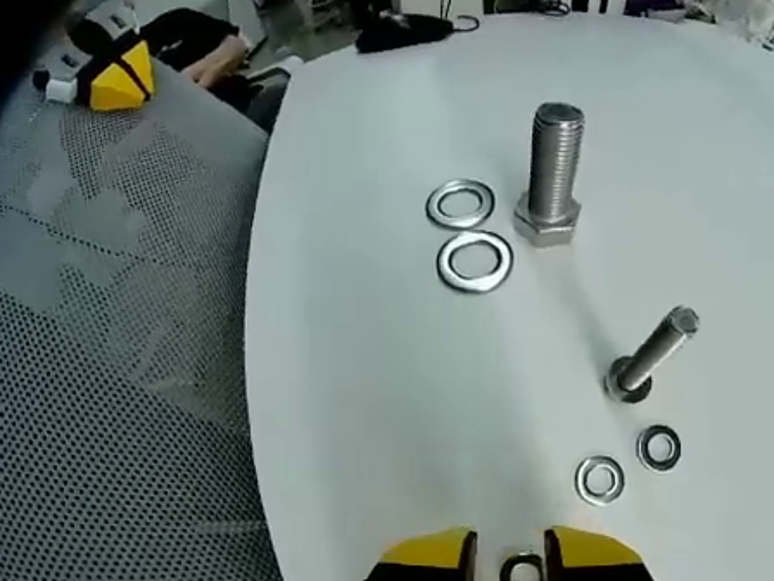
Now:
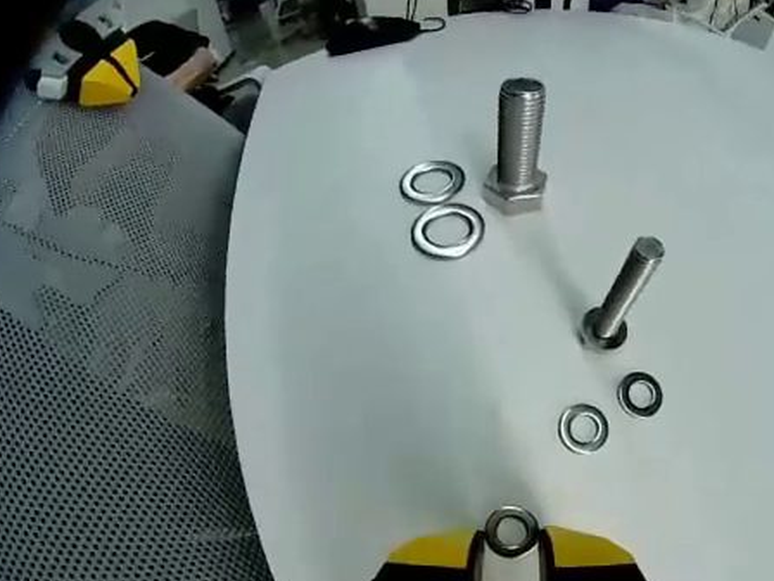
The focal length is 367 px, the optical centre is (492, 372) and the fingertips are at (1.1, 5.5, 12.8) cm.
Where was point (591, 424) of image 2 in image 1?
[607, 477]
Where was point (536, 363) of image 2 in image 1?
[558, 411]
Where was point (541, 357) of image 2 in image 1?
[564, 402]
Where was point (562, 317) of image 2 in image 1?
[588, 363]
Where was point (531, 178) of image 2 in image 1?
[564, 211]
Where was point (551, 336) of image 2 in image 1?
[575, 382]
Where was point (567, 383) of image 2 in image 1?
[588, 431]
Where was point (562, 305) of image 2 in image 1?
[588, 350]
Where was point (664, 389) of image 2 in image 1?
[682, 443]
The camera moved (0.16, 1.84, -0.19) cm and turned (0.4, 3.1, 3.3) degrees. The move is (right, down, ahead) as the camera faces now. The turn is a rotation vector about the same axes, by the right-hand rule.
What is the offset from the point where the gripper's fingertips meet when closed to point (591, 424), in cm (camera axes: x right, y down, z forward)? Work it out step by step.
Match in image 1: (607, 477)
Lens distortion: too large to triangulate
Depth by eye ~ 13.8 cm
Right of the camera ~ 3.9 cm
Down from the camera ~ 2.0 cm
Offset = (right, down, depth) - fingertips = (3.9, 2.0, 13.8) - (1.1, 5.5, 12.8) = (2.8, -3.5, 1.0) cm
Between the fingers? no
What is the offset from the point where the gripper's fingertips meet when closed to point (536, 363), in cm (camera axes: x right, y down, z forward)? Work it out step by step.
Match in image 1: (558, 411)
Lens distortion: small
Without the rotation = (558, 411) rotated by (-0.4, -3.1, -3.3) degrees = (540, 410)
Shift in y = 410 - 363 = 47 px
Pixels from centre = 410 - 372 = 38 px
Depth = (focal length * move down - pixels from centre * move ahead) / shift = (367 * 1.84 - 38 * (-0.19)) / 47 = (675.28 - (-7.22)) / 47 = 682.5 / 47 = 14.5 cm
Right of the camera = (x - centre x) * depth / focal length = (536 - 492) * 14.5 / 367 = 1.7 cm
Down from the camera = (y - centre y) * depth / focal length = (363 - 372) * 14.5 / 367 = -0.4 cm
Offset = (right, down, depth) - fingertips = (1.7, -0.4, 14.5) - (1.1, 5.5, 12.8) = (0.6, -5.9, 1.7) cm
Between the fingers? no
